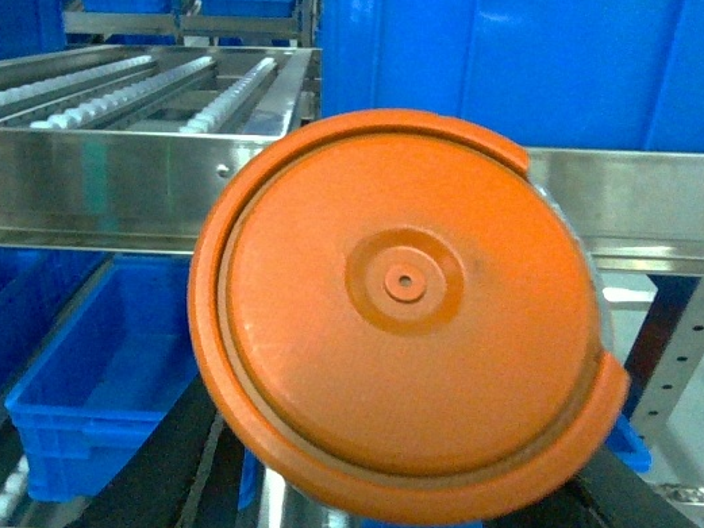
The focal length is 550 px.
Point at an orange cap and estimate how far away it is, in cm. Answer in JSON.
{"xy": [393, 311], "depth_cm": 6.4}
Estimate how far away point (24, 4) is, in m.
1.052
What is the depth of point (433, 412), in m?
0.063
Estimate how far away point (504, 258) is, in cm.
6.5
